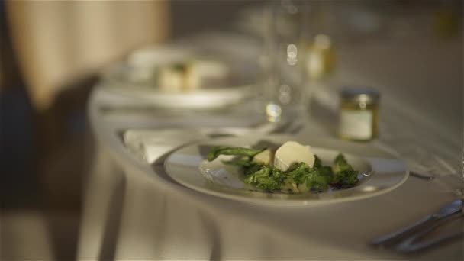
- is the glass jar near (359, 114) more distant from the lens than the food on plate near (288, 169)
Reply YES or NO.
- YES.
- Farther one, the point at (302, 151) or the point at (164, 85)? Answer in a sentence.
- The farther one is the point at (164, 85).
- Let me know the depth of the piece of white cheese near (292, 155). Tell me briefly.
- About 102.9 cm from the camera.
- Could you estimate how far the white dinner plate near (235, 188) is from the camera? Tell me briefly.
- Depth: 100.1 cm.
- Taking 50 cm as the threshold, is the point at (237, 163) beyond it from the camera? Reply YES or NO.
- YES.
